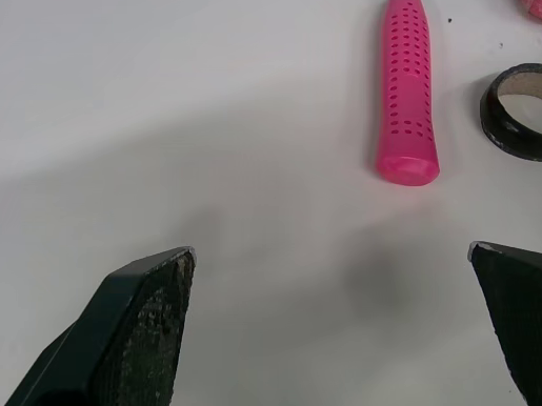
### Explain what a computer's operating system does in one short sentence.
It manages the computer's hardware and lets other programs run.

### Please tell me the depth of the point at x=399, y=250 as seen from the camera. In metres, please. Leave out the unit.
0.129

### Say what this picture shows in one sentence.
A pink handle-like object and a black roll of tape lie on a white surface, with two dark gripper fingers in the foreground.

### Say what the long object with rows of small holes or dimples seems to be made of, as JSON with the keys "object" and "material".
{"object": "long dimpled object", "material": "plastic or rubber"}

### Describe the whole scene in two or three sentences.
Two dark, worn gripper fingers reach in from the lower left and lower right over a smooth white surface. Near the top is a pink, handle-like object with rows of small marks, and to its right is a black ring that looks like a roll of tape. Part of another pinkish-red object shows in the top right corner.

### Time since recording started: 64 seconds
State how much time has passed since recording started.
64 seconds

